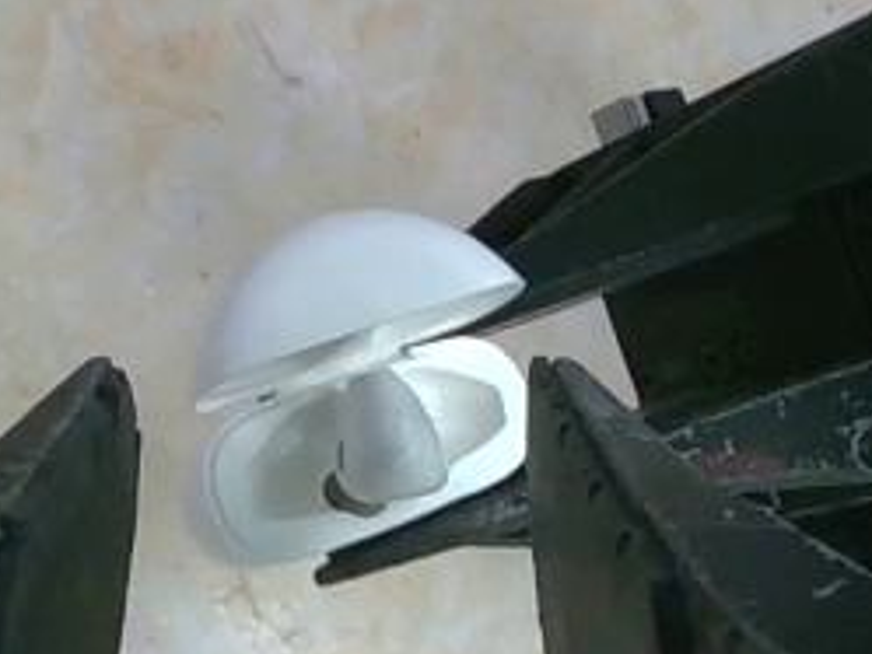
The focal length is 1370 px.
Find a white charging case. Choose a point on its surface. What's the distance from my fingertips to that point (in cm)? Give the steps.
Where the fingertips would meet: pixel (334, 395), depth ≈ 14.9 cm
White charging case: pixel (358, 288), depth ≈ 16.5 cm
Forward = object depth - fingertip depth = 16.5 - 14.9 = 1.6 cm
Right of the fingertips ≈ 0.3 cm
Down from the fingertips ≈ -1.1 cm
Straight-line distance = √(forward² + right² + down²) = √(1.6² + 0.3² + (-1.1)²) = 2.0 cm
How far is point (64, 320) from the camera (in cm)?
36.9
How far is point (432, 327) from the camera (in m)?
0.18
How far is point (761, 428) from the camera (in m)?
0.18
